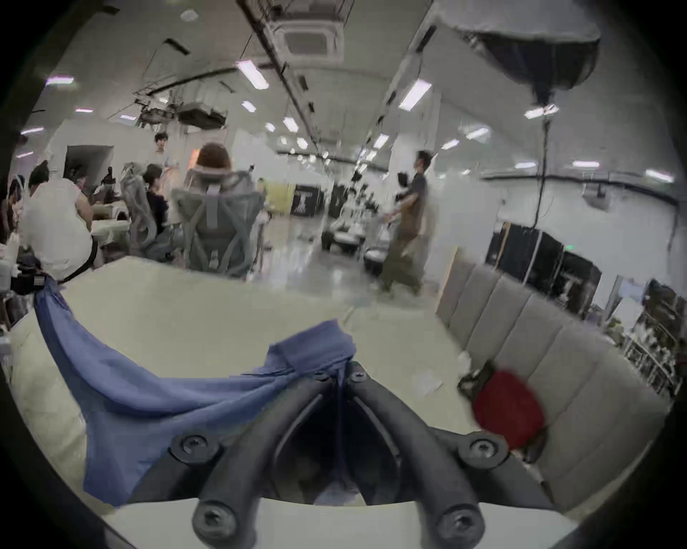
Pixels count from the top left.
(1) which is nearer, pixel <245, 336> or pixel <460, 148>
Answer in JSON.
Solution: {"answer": "pixel <245, 336>"}
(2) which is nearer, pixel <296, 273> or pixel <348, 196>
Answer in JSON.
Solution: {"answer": "pixel <296, 273>"}
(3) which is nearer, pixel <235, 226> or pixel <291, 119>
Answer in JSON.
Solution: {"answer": "pixel <235, 226>"}
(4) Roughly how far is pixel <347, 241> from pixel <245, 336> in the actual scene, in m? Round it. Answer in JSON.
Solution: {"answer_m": 3.2}
